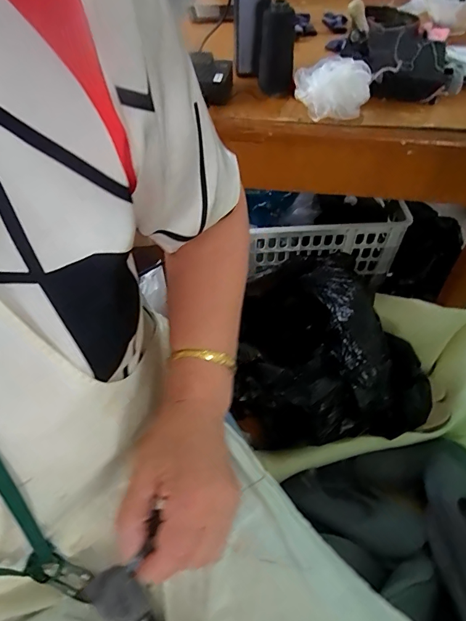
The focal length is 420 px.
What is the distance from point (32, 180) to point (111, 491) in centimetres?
27.4

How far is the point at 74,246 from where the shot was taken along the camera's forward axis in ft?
0.667

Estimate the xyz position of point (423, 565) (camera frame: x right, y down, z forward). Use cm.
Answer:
(30.0, 40.1, 65.3)

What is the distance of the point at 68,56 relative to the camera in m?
0.175

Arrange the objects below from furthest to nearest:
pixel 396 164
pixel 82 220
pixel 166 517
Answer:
pixel 396 164 → pixel 166 517 → pixel 82 220

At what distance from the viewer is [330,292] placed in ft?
2.348

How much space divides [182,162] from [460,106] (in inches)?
20.38

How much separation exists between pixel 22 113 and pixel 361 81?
516mm

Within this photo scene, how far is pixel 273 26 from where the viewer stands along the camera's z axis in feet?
1.837

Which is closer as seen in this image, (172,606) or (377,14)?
(172,606)

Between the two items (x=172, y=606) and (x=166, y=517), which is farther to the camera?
(x=172, y=606)

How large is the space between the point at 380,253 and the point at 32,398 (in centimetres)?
90.0

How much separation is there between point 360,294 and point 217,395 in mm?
431

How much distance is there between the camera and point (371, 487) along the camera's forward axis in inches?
29.82

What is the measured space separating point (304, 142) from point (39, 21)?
47.0 centimetres

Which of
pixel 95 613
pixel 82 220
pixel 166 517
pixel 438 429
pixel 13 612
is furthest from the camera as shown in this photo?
pixel 438 429

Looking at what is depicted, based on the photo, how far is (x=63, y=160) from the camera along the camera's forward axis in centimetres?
19.0

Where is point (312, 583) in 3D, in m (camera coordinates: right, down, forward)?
(0.066, 0.228, 0.346)

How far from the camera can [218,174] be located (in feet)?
1.065

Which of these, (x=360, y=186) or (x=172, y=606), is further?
(x=360, y=186)

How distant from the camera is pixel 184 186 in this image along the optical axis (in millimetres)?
300

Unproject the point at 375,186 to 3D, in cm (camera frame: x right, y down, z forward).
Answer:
(20.4, -17.9, 59.8)

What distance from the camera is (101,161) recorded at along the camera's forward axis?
197mm
